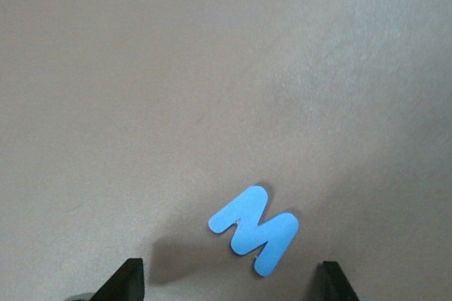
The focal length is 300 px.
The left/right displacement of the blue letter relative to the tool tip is 6mm right.
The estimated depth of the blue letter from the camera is 144mm.
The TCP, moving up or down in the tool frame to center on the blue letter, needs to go 40mm up.
